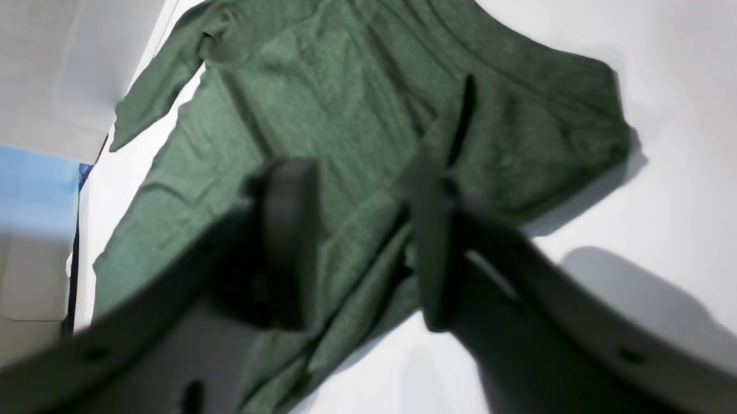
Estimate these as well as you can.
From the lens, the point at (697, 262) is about 12.0 cm away.
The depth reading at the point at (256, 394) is 23.2 cm.
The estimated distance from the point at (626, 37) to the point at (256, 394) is 24.5 cm.
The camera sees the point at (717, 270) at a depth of 11.6 cm.
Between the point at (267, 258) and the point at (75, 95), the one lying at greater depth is the point at (75, 95).
